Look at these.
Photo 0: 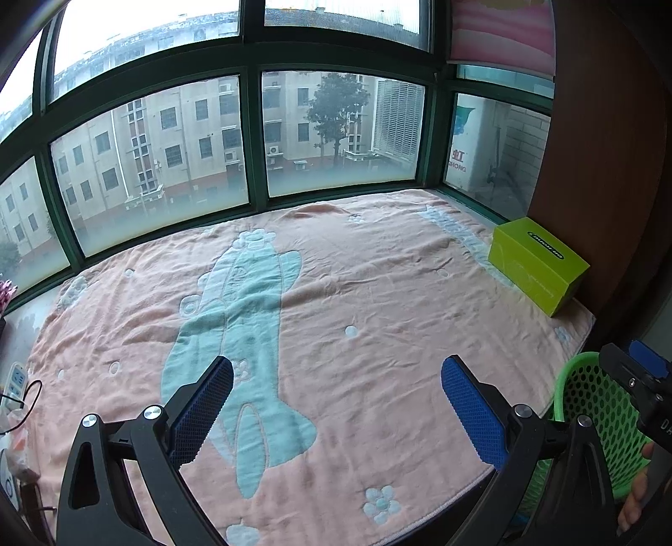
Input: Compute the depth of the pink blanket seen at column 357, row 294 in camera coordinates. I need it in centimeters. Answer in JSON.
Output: {"estimate_cm": 42.9}
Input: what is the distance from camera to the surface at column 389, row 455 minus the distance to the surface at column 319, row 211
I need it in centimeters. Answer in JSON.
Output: {"estimate_cm": -44.7}
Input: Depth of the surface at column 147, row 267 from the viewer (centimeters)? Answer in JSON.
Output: {"estimate_cm": 48.2}
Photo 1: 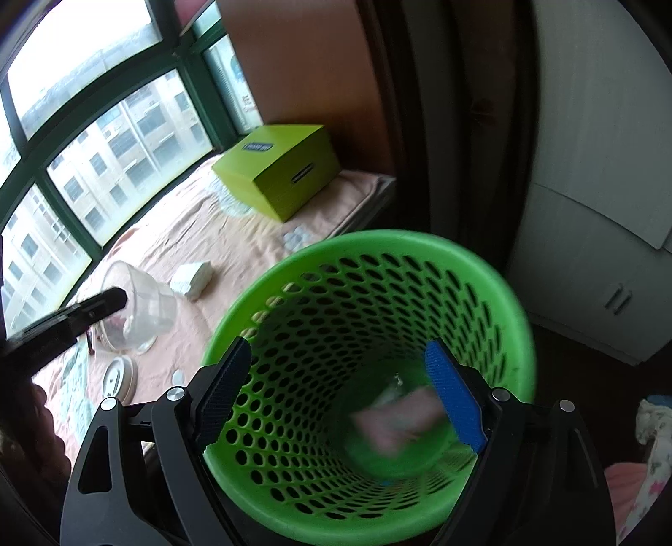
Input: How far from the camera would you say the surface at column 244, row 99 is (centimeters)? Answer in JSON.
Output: {"estimate_cm": 79.5}
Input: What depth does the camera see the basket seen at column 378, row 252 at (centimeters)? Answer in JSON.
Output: {"estimate_cm": 25.8}
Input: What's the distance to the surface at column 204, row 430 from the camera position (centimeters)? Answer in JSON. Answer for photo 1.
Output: {"estimate_cm": 6.4}
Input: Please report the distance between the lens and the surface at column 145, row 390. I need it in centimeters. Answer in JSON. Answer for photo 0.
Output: {"estimate_cm": 26.7}
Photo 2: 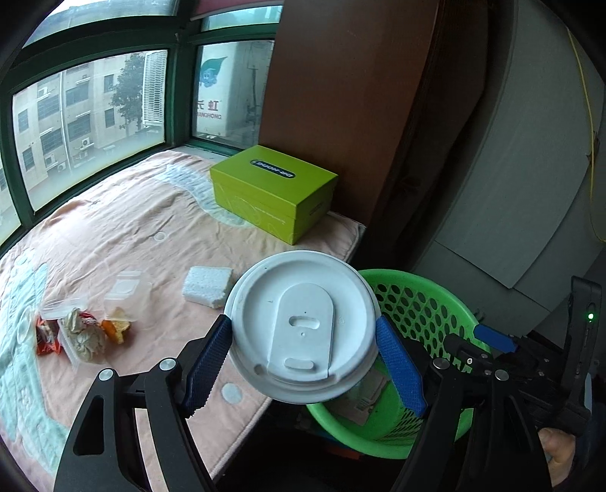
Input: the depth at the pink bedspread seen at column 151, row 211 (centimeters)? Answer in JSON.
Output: {"estimate_cm": 40.7}
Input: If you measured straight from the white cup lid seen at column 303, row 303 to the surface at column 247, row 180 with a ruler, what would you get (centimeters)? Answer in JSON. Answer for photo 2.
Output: {"estimate_cm": 31.3}
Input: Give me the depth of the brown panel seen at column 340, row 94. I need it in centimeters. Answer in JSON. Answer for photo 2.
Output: {"estimate_cm": 35.0}
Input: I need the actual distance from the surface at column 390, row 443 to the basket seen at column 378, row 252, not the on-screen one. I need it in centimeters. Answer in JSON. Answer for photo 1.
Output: {"estimate_cm": 26.5}
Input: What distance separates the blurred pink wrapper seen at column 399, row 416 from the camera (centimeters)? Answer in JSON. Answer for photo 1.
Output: {"estimate_cm": 31.6}
